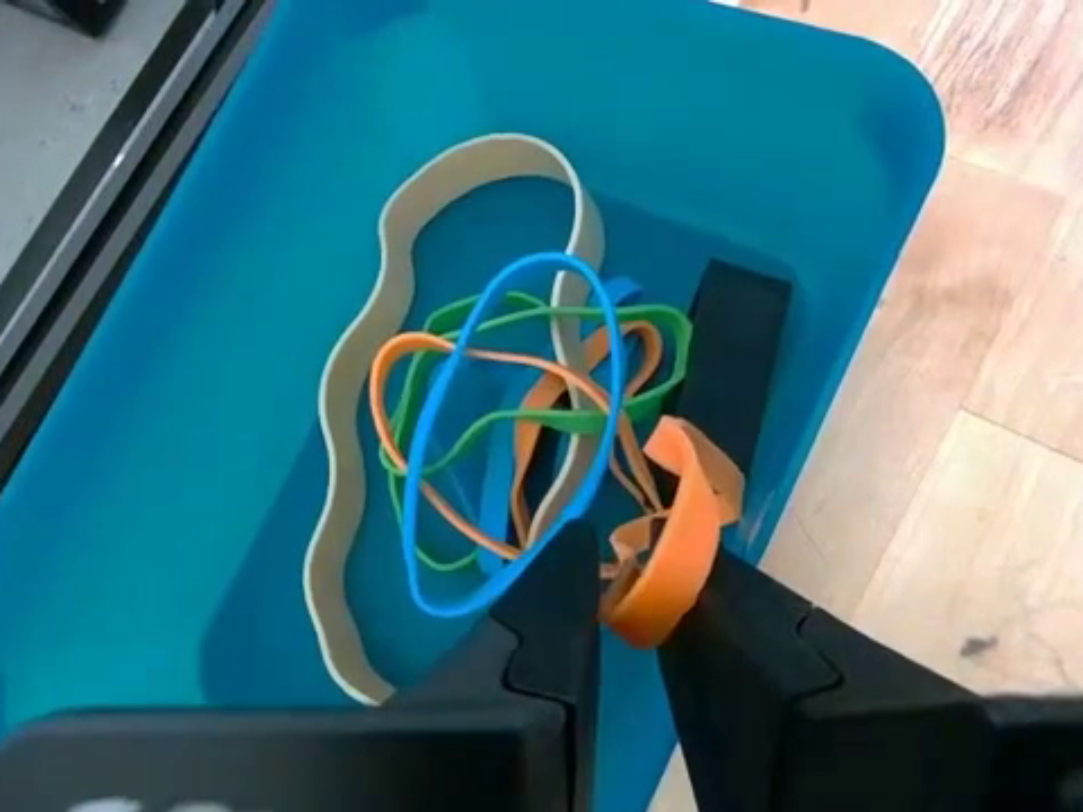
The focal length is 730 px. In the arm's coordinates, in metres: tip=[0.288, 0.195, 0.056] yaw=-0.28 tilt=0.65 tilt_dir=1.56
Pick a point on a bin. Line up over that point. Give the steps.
Bin: at (118, 452)
Spot straight below the gripper: (648, 568)
Error right in the image ~ -0.111 m
Error up in the image ~ 0.023 m
Image right, in the arm's axes = (cos(yaw), sin(yaw)) = (cos(-0.28), sin(-0.28)) = (0.961, -0.276)
Image up, in the arm's axes = (-sin(yaw), cos(yaw)) = (0.276, 0.961)
Move = error right * image right + error up * image up = -0.111 * (0.961, -0.276) + 0.023 * (0.276, 0.961) = (-0.100, 0.053) m
Goal = tip + move = (0.288, 0.195) + (-0.100, 0.053) = (0.188, 0.248) m
Distance to move = sqrt((-0.100)**2 + 0.053**2) = 0.113 m
Lined up before moving (within 0.02 m)? 0.113 >= 0.02, so no
